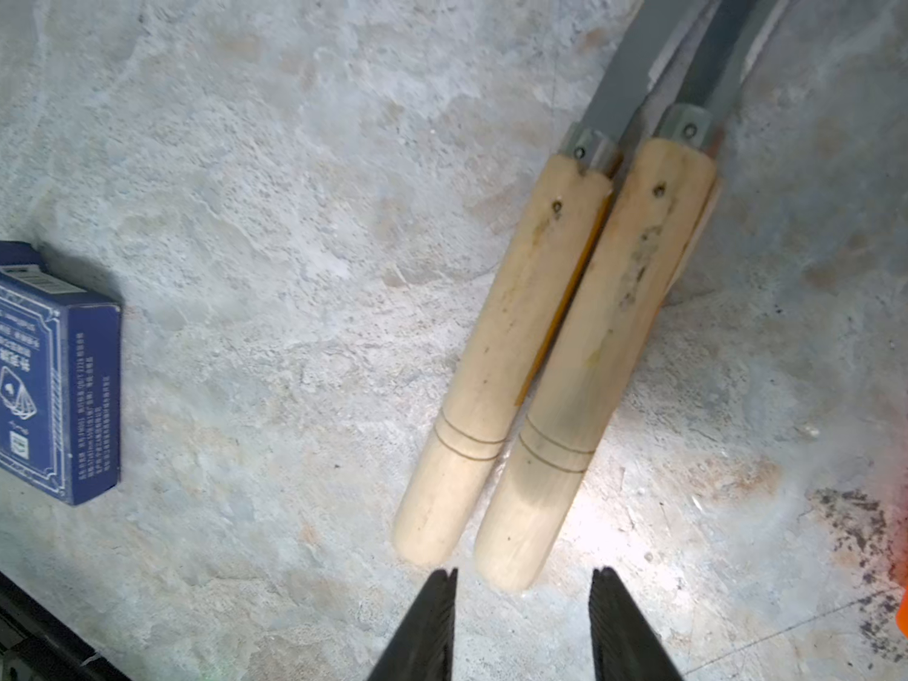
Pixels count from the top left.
Question: Which way should I jog the tool to line it up with the wooden handle near 663,207, left or right?
Answer: right

Question: Is the wooden handle near 663,207 higher or lower than the gripper's aim point in the wrist camera, and by what distance? Measure in meters.
Answer: up: 0.074 m

Question: Is the small dark-blue box near 46,328 on the gripper's right or left side?
Answer: left

Question: What forward distance along the tool axis separates the fingertips from the small dark-blue box near 46,328? Measure in meters.
Answer: 0.090 m

Question: how far ahead of the gripper tips is the wooden handle near 663,207 along its axis
Measure in meters.
Answer: 0.042 m

